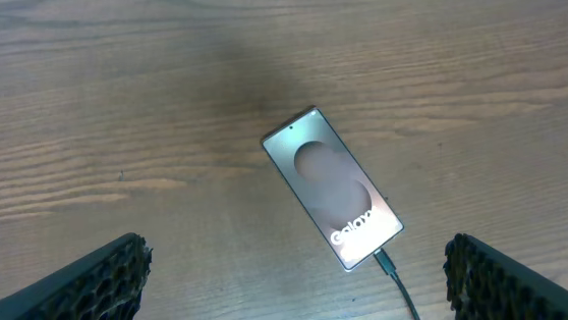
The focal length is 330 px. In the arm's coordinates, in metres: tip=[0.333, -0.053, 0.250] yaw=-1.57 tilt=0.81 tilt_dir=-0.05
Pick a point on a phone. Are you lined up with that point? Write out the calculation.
Phone: at (354, 218)
Going straight down, the gripper lands at: (281, 255)
Error right in the picture ≈ 0.075 m
Error up in the picture ≈ 0.037 m
Picture right, in the arm's axes = (cos(yaw), sin(yaw)) = (cos(-1.57), sin(-1.57)) = (0.001, -1.000)
Picture up, in the arm's axes = (-sin(yaw), cos(yaw)) = (1.000, 0.001)
Move = error right * picture right + error up * picture up = 0.075 * (0.001, -1.000) + 0.037 * (1.000, 0.001) = (0.037, -0.075) m
Goal = tip + move = (0.333, -0.053) + (0.037, -0.075) = (0.370, -0.128) m
Length of the move = sqrt(0.037^2 + (-0.075)^2) = 0.084 m
Lined up (within 0.02 m)? 0.084 >= 0.02, so no
